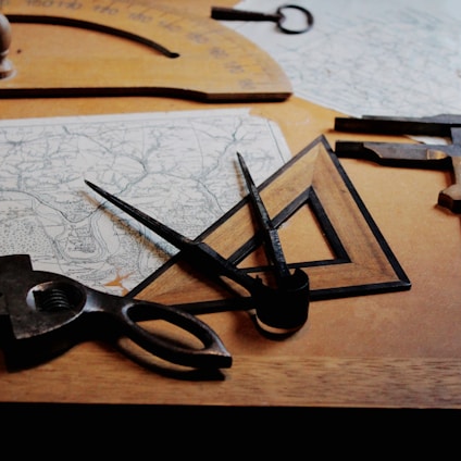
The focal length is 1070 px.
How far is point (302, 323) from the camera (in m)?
0.624
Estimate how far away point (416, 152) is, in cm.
77.8
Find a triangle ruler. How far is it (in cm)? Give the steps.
Pixel: (302, 229)
Edge pixels: (128, 295), (372, 219)
Apparent size = √((372 - 128)² + (295 - 219)²) = 256 px
True size ≈ 16.4 cm
Depth = focal length × true size / apparent size = 1070 × 16.4 / 256 = 68.5 cm
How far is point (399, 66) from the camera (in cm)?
93.2
